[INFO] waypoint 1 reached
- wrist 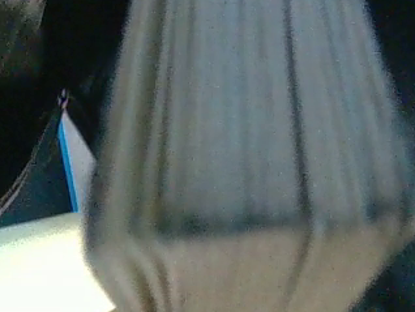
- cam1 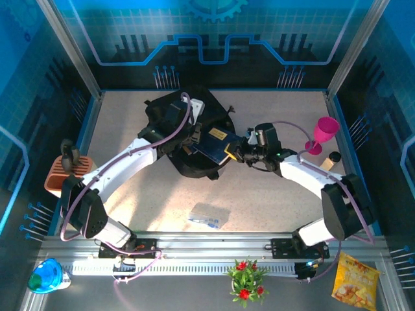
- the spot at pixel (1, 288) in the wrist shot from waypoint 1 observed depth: 506 mm
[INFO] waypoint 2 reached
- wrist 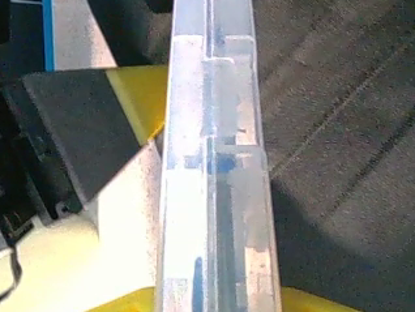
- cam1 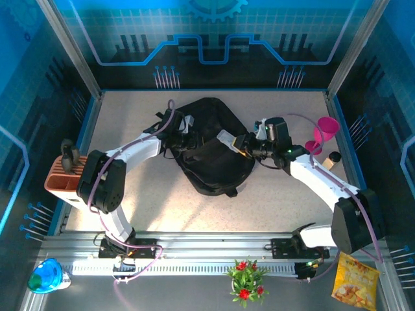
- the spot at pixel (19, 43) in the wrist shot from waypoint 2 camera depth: 747 mm
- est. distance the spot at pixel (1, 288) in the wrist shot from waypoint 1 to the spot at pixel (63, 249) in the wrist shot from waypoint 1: 72 mm
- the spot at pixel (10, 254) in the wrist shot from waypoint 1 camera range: 526 mm
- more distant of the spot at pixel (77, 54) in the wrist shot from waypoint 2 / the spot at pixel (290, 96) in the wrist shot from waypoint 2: The spot at pixel (77, 54) in the wrist shot from waypoint 2
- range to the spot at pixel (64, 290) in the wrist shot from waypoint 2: 580 mm
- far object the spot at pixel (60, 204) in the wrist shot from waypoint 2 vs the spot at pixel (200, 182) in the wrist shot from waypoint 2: The spot at pixel (60, 204) in the wrist shot from waypoint 2
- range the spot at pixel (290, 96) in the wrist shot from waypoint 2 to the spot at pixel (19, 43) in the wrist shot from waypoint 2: 621 mm
